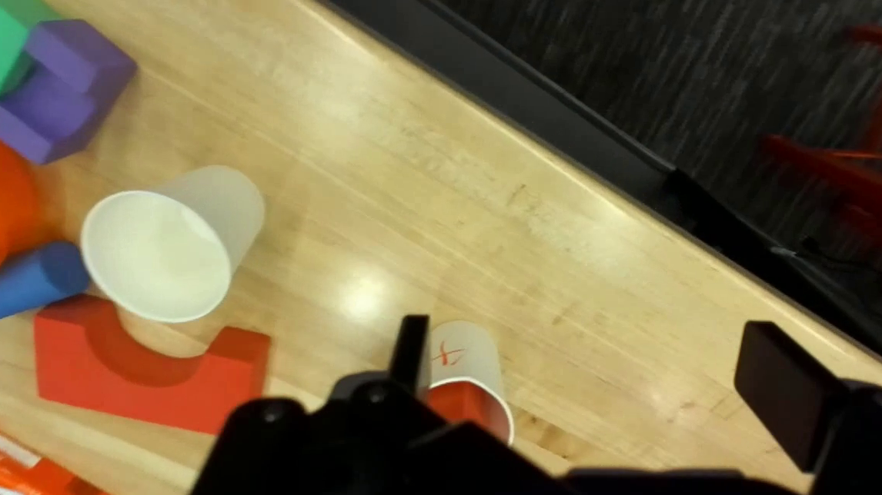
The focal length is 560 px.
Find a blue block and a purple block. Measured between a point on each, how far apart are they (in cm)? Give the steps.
Blue block: pixel (35, 278), depth ≈ 37.0 cm
Purple block: pixel (64, 90), depth ≈ 33.8 cm
Offset across the image ≈ 12.1 cm
Depth offset = 37.0 − 33.8 = 3.2 cm
Straight-line distance = √(offset across the image² + depth offset²) = √(12.1² + 3.2²) = 12.5 cm
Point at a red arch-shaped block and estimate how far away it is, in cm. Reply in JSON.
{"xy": [147, 398], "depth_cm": 41.4}
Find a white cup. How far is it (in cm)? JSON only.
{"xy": [468, 351], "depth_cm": 38.8}
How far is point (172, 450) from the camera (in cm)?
48.7
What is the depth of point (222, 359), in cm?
39.9
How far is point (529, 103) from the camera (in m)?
1.36
